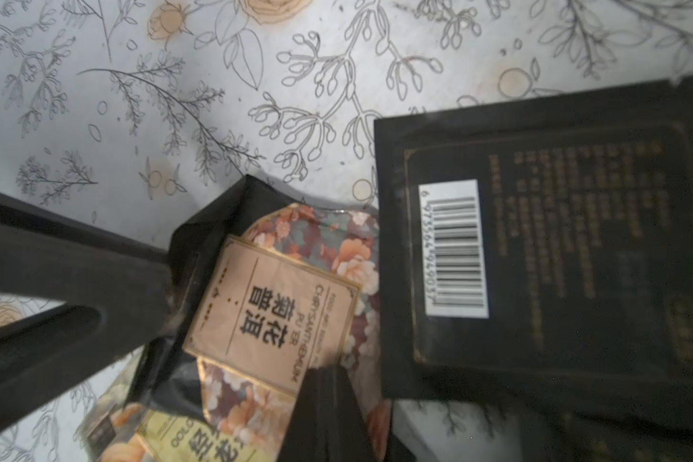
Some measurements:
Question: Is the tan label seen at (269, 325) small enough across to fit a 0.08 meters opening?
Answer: yes

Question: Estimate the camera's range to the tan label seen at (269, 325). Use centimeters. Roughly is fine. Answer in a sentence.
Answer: The depth of the tan label seen at (269, 325) is 10 centimeters.

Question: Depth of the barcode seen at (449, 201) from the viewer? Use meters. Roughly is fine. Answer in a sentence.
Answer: From the viewpoint of this photo, the barcode seen at (449, 201) is 0.10 meters away.

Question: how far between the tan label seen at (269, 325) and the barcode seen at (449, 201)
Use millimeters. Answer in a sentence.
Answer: Measured in 3D, the distance from the tan label seen at (269, 325) to the barcode seen at (449, 201) is 65 millimeters.

